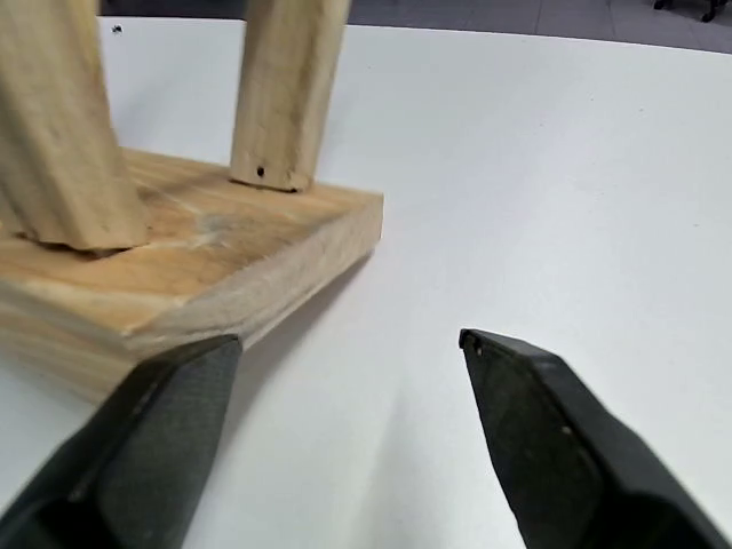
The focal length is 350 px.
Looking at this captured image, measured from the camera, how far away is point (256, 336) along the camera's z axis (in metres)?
0.118

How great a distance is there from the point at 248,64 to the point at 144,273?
0.131m

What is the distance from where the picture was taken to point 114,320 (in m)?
0.082

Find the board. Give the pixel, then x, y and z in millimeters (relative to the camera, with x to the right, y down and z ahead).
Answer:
(219, 257), at (-46, -15, 112)

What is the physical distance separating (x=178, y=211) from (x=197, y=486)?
0.116 metres

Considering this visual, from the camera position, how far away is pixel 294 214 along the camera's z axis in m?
0.151

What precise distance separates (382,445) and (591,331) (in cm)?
10.7

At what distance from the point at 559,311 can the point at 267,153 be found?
167 mm

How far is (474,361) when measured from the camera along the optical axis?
0.095m

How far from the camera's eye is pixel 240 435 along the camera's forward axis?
5.88 inches

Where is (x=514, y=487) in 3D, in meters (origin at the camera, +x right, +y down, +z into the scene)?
(0.032, 0.038, 0.072)

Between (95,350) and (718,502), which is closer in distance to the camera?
(95,350)

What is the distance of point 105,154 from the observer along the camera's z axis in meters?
0.107

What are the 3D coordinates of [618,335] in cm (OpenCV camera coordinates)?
(11.5, 1.4, 15.5)

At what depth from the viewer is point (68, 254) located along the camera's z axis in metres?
0.113

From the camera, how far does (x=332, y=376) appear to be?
0.160 meters

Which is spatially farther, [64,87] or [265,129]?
[265,129]

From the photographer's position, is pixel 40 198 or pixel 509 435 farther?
pixel 40 198
